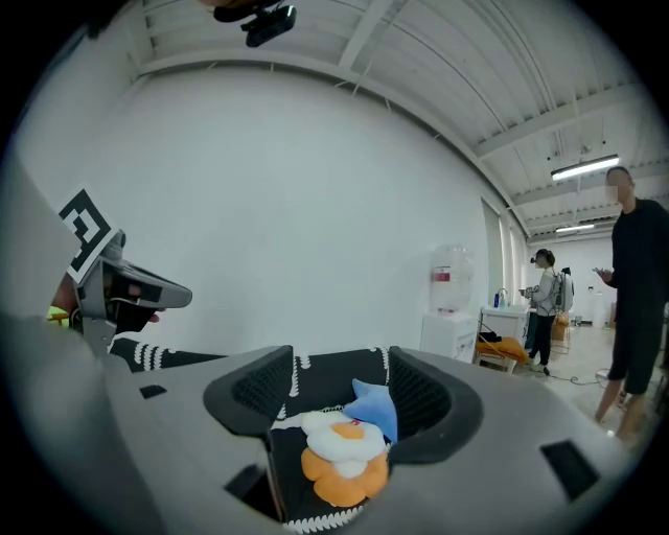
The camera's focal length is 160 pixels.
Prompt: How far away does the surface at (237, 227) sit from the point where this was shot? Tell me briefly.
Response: 67.5 cm or so.

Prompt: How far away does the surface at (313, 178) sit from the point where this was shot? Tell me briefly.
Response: 82.4 cm or so.

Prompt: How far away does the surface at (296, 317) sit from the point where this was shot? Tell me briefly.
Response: 75.5 cm or so.

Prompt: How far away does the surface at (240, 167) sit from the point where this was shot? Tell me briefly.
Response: 67.9 cm or so.

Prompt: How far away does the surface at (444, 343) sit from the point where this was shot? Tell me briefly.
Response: 86.5 cm or so.

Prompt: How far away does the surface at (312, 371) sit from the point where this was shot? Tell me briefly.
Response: 69.1 cm or so.

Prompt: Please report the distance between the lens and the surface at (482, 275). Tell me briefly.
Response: Around 151.6 cm.

